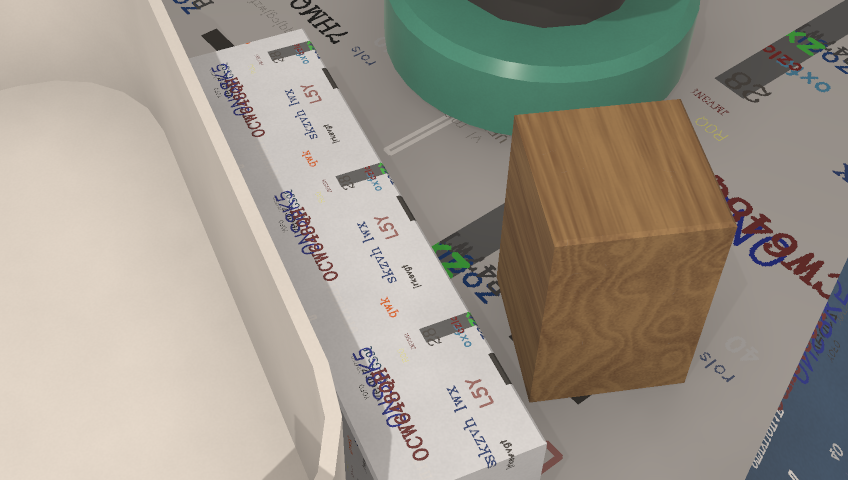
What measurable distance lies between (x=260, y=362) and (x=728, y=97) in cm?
21.1

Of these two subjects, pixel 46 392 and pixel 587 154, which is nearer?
pixel 587 154

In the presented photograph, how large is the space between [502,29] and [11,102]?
0.18 meters

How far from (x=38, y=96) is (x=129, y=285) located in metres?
0.10

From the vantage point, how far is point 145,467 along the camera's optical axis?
1.108 ft

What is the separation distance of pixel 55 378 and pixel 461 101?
170mm

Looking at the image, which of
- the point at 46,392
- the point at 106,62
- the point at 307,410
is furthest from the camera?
the point at 106,62

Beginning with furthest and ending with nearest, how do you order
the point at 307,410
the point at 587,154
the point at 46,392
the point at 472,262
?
the point at 472,262 > the point at 46,392 > the point at 587,154 > the point at 307,410

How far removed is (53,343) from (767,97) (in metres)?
0.28

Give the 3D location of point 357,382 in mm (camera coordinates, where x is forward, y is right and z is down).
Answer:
(315, -18, 38)

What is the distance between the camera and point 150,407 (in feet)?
1.15

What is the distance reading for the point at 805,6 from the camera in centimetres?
48.8

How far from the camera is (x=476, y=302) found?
383 mm

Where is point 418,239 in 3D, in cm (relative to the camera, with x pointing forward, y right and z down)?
(34.9, -0.2, 0.0)

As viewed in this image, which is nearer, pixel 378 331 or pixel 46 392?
pixel 378 331

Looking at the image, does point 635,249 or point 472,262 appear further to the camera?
point 472,262

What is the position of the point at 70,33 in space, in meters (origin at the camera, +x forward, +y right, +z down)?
(0.426, -0.128, -0.075)

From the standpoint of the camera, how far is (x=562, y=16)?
418mm

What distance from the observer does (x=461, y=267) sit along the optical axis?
393 millimetres

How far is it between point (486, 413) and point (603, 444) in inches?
2.22

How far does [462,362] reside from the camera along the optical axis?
0.32 meters

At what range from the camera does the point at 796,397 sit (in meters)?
0.25

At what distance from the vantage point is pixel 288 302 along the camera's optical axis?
0.923ft
